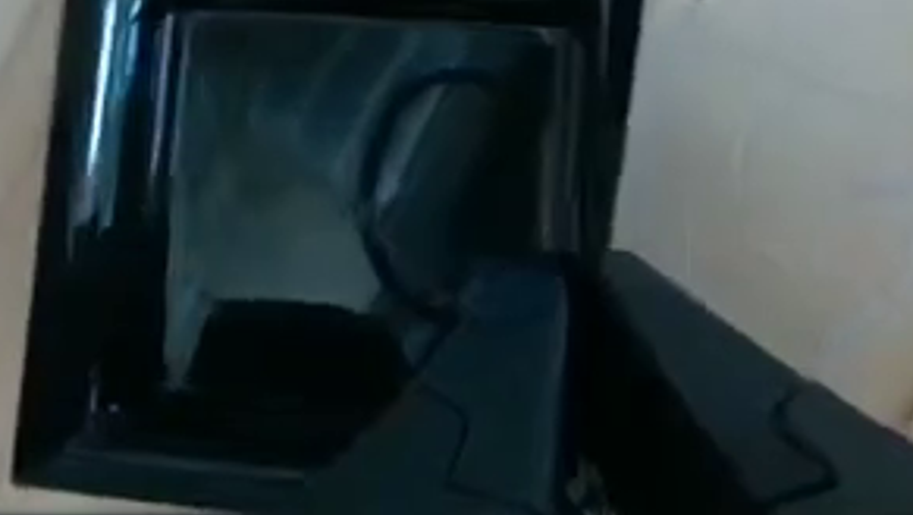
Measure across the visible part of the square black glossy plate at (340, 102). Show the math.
Physical span ~ 6.0 cm
Opposite edges: (48, 172), (606, 234)
Span in pixels = sqrt((606 - 48)**2 + (234 - 172)**2) = 561 px
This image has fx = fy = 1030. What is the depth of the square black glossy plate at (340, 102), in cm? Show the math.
Distance from the camera = focal length * physical span / span in pixels = 1030 * 6.0 / 561 = 11.0 cm
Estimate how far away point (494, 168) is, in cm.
11.0
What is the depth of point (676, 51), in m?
0.12
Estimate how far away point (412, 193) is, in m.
0.11
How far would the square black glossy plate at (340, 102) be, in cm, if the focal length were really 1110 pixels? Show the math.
Distance from the camera = focal length * physical span / span in pixels = 1110 * 6.0 / 561 = 11.9 cm
